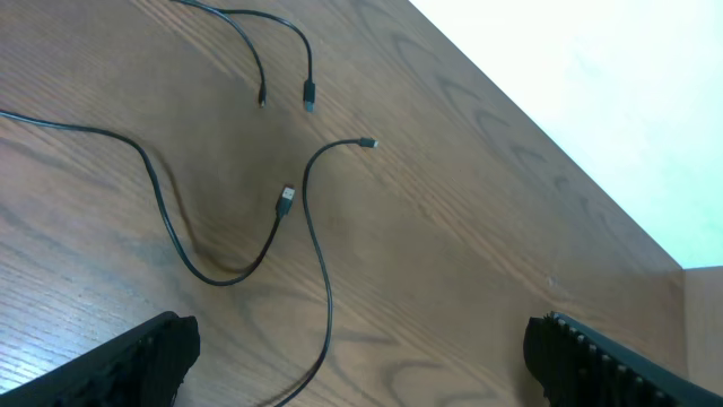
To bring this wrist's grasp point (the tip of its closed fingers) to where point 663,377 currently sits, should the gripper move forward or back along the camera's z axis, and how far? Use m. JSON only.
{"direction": "back", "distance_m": 0.032}

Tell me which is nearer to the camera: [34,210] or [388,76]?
[34,210]

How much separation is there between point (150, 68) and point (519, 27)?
56.1 cm

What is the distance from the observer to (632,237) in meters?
0.862

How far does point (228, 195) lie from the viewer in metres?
0.404

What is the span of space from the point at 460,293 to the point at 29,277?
492 millimetres

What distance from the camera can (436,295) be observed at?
52.1 cm

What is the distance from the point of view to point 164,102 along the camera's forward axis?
392 millimetres

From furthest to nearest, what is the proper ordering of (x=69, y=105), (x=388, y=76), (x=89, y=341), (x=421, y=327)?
(x=388, y=76) → (x=421, y=327) → (x=69, y=105) → (x=89, y=341)

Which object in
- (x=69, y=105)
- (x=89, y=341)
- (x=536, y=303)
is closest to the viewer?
(x=89, y=341)

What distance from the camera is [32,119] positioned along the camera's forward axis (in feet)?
1.076

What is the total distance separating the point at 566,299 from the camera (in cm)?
67.5

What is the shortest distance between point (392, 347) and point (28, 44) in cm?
49.8

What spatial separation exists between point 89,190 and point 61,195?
2.1cm

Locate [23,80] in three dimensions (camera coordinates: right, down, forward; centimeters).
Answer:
(-31.2, -11.2, 33.3)

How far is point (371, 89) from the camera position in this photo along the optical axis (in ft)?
1.799

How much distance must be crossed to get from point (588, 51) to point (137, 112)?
0.671m

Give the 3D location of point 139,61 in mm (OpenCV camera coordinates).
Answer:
(-240, -152, 388)

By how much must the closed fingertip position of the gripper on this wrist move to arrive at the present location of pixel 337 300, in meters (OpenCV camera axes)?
(-0.031, 0.082, 0.346)

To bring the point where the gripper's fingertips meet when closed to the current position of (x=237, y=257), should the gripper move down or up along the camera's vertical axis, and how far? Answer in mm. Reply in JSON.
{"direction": "down", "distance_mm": 24}

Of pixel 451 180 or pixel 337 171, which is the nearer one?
pixel 337 171

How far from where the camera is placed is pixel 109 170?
351mm

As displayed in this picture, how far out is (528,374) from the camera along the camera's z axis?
1.899 feet

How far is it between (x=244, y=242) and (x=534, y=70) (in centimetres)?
59.2

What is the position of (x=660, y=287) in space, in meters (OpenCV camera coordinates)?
(0.716, 0.203, 0.878)

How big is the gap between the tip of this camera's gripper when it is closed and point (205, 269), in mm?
325
